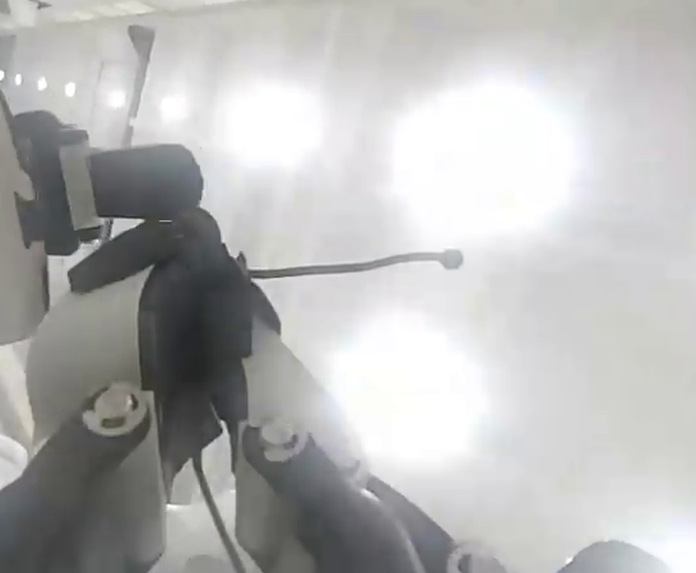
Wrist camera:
deeper object, the spot at (156, 71) vs the spot at (328, 315)	The spot at (156, 71).
farthest of the spot at (61, 470) and the spot at (690, 194)	The spot at (690, 194).
the spot at (571, 264) depth (from camera)	4.6 m.
which farther the spot at (77, 74) vs the spot at (505, 374)	The spot at (77, 74).
